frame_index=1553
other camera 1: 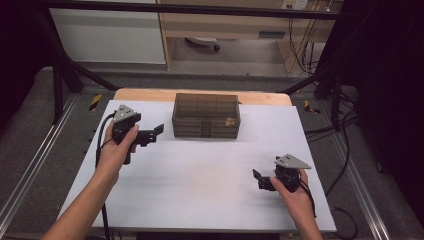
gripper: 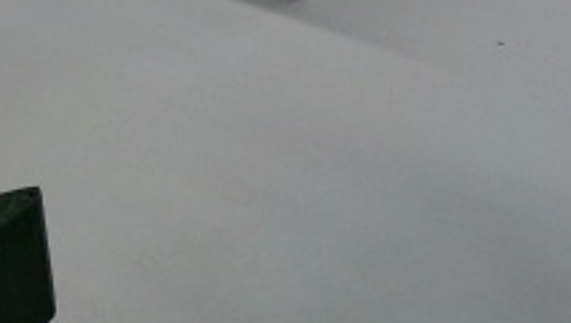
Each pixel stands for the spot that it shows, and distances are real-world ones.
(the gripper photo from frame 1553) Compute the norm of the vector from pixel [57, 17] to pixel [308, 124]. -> approx. 11.6 centimeters
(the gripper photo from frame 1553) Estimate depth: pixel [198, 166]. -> approx. 18.3 centimeters
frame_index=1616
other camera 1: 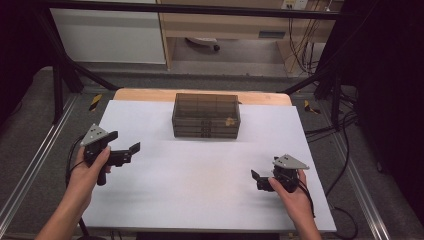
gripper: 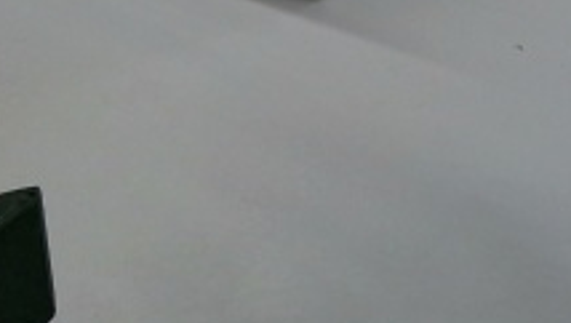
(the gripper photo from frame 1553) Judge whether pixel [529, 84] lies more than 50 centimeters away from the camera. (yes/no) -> no
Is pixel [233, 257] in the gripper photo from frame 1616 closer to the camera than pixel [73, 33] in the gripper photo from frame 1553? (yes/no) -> yes
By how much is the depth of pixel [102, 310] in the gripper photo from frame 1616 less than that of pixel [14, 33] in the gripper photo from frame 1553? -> 7.6 centimeters
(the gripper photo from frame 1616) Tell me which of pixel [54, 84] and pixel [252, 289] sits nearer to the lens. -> pixel [252, 289]
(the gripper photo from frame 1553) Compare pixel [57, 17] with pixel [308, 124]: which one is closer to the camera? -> pixel [308, 124]
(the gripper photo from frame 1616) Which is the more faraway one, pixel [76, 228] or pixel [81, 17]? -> pixel [81, 17]
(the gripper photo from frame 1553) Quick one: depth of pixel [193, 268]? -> approx. 15.9 centimeters
